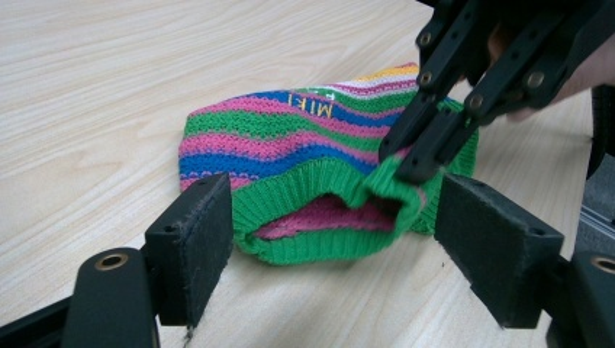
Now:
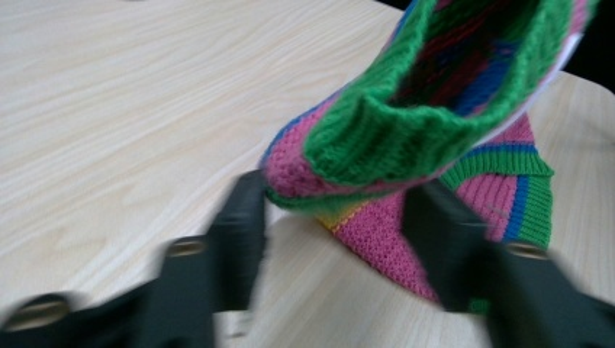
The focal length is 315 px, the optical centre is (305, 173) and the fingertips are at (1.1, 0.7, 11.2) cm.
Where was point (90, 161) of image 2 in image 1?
[109, 100]
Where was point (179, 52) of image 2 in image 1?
[192, 17]
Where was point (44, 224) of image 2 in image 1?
[67, 146]
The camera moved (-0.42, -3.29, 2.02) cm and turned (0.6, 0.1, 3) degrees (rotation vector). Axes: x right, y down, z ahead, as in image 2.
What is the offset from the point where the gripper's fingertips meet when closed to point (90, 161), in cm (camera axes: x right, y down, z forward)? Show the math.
Same point in image 1: (109, 100)
Lens distortion: small
Without the rotation = (109, 100) rotated by (-0.6, -0.1, -3) degrees = (105, 114)
Parallax in y = 114 - 161 = -47 px
Pixels from centre = 114 - 173 = -59 px
Depth = (focal length · move down - pixels from centre · move ahead) / parallax = (315 · (-3.29) - (-59) · 2.02) / (-47) = (-1036.35 - (-119.18)) / (-47) = -917.17 / (-47) = 19.5 cm
Right of the camera = (x - centre x) · depth / focal length = (90 - 305) · 19.5 / 315 = -13.3 cm
Down from the camera = (y - centre y) · depth / focal length = (161 - 173) · 19.5 / 315 = -0.7 cm
Offset = (right, down, depth) - fingertips = (-13.3, -0.7, 19.5) - (1.1, 0.7, 11.2) = (-14.4, -1.4, 8.3) cm
Is that point where the fingertips would close? no
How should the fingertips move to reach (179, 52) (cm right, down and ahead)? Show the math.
Same point in image 1: (192, 17)
Lens distortion: small
Without the rotation = (192, 17) rotated by (-0.6, -0.1, -3) degrees = (184, 27)
Parallax in y = 27 - 52 = -25 px
Pixels from centre = 27 - 173 = -146 px
Depth = (focal length · move down - pixels from centre · move ahead) / parallax = (315 · (-3.29) - (-146) · 2.02) / (-25) = (-1036.35 - (-294.92)) / (-25) = -741.43 / (-25) = 29.7 cm
Right of the camera ≈ -12.1 cm
Down from the camera ≈ -11.5 cm
Offset = (right, down, depth) - fingertips = (-12.1, -11.5, 29.7) - (1.1, 0.7, 11.2) = (-13.2, -12.2, 18.5) cm
Is that point where the fingertips would close? no
